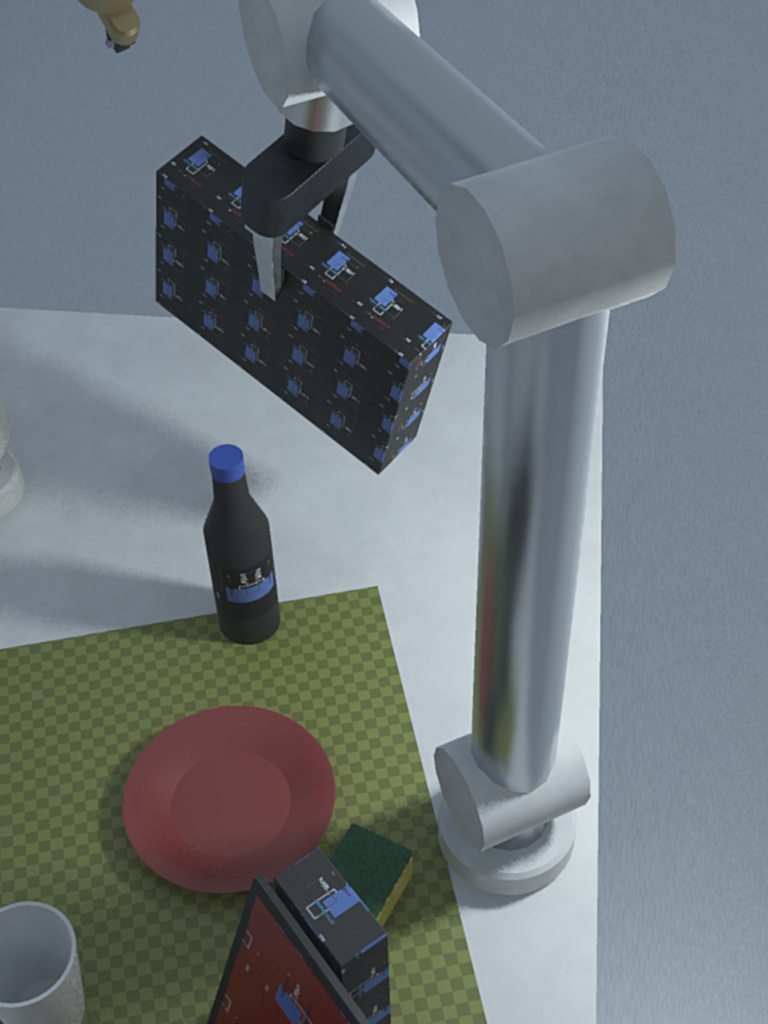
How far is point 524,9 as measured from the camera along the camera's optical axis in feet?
11.635

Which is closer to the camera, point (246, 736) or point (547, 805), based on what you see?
point (547, 805)

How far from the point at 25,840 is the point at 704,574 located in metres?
1.403

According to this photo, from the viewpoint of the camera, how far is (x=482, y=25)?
3501 mm

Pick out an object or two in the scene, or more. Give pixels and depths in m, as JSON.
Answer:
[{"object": "box", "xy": [319, 322], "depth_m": 1.228}]

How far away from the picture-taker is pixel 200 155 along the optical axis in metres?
1.249

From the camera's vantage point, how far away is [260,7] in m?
0.963

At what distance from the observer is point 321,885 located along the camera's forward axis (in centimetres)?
101.2

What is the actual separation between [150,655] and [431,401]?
1.442 ft

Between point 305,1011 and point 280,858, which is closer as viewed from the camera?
point 305,1011

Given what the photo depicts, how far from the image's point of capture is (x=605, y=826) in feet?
6.766

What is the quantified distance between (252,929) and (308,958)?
0.068 metres

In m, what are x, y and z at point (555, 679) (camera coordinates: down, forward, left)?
(0.120, 1.030, -0.122)

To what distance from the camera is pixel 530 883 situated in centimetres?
119.4

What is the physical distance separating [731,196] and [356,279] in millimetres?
2025

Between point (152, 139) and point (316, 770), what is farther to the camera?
point (152, 139)

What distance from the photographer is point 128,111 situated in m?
3.285

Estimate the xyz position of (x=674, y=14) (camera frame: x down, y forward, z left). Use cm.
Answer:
(-121.3, 351.8, -70.8)
